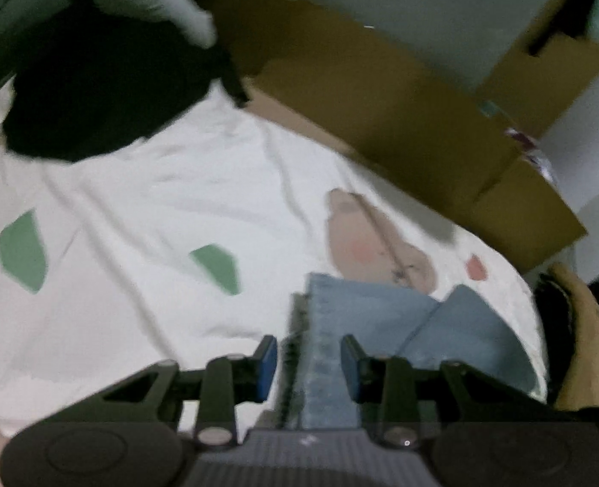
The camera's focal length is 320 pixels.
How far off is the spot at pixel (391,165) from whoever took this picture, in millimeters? 588 mm.
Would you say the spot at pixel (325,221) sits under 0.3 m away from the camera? Nope.
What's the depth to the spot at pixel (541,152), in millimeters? 495 mm.
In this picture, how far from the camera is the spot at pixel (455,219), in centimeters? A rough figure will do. 59 cm.
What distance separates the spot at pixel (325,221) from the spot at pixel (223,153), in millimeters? 152 mm.
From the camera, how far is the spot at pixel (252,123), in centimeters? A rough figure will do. 45 cm.
